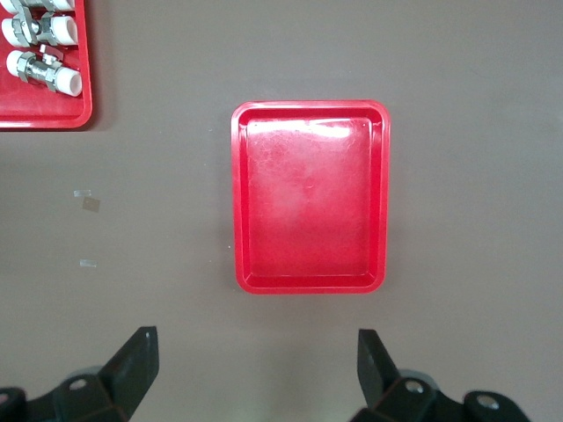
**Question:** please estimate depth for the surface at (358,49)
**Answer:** I'd say 57.0 centimetres.

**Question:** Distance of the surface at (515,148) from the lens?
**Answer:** Roughly 59.2 centimetres.

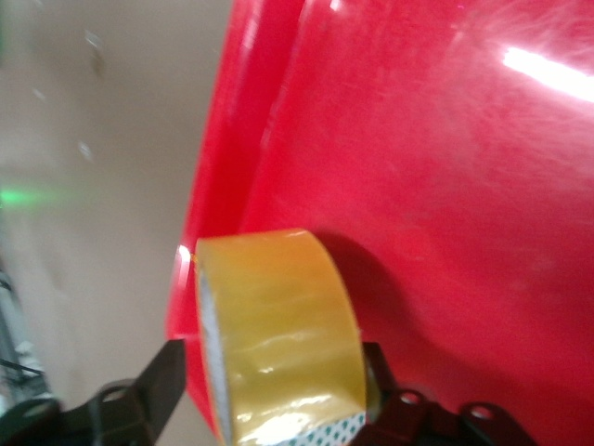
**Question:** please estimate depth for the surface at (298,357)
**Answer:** I'd say 12.4 centimetres.

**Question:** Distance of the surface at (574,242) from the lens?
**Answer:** Roughly 12.3 centimetres.

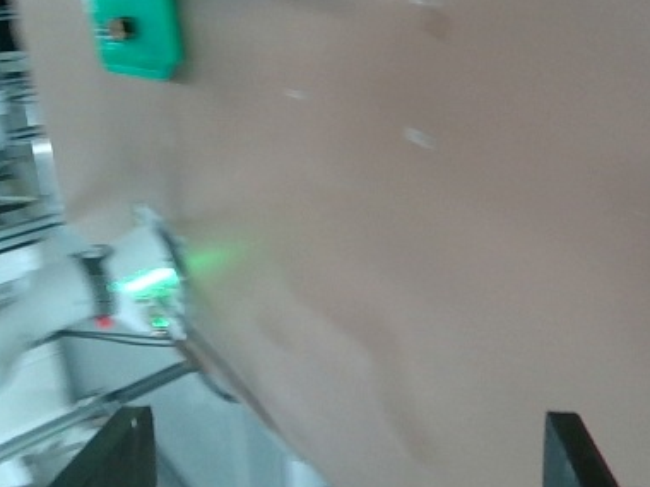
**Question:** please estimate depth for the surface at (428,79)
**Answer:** I'd say 59.0 centimetres.

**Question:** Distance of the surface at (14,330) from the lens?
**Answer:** Roughly 109.1 centimetres.

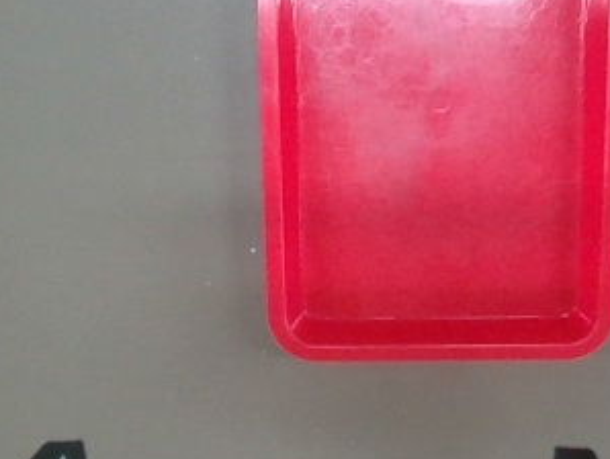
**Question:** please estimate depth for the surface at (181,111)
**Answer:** I'd say 61.3 centimetres.

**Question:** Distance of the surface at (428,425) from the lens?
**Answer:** Roughly 65.0 centimetres.

